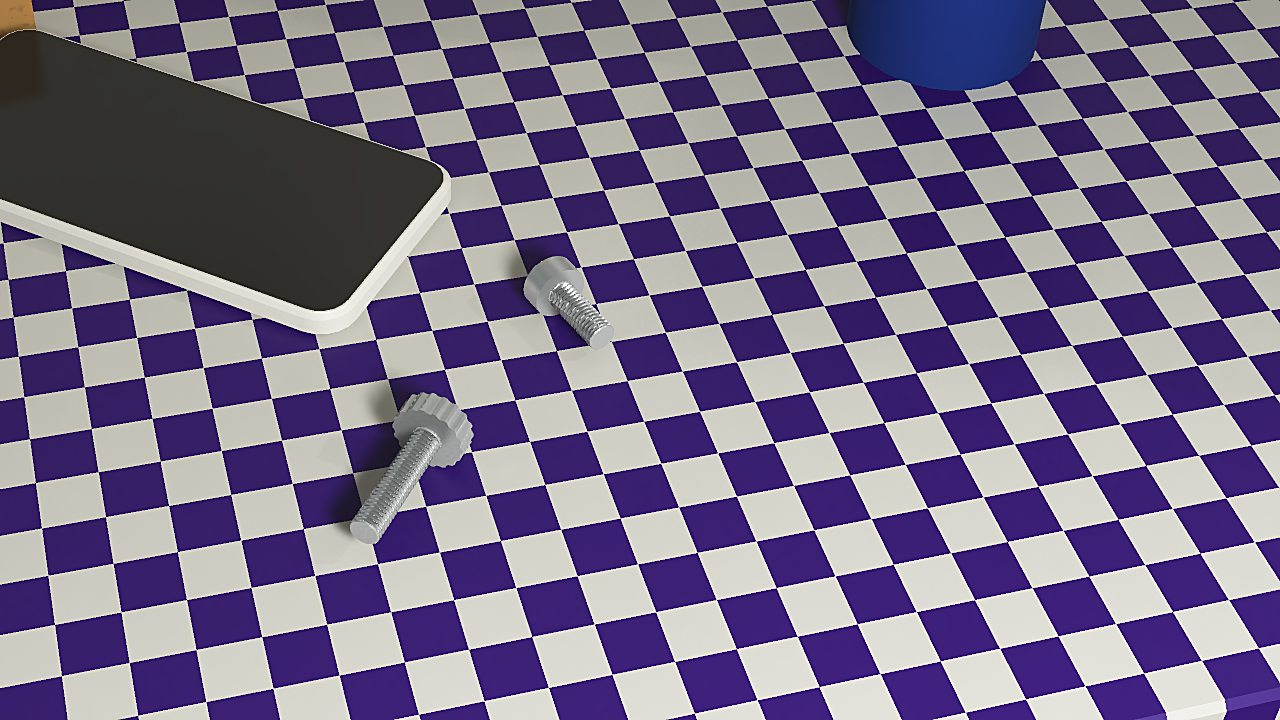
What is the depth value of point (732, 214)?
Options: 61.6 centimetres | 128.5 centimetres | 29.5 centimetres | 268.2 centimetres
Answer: 61.6 centimetres
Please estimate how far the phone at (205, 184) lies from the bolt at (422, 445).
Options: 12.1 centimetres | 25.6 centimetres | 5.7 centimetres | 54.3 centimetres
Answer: 12.1 centimetres
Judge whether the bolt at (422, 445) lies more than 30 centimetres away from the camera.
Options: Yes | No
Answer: Yes
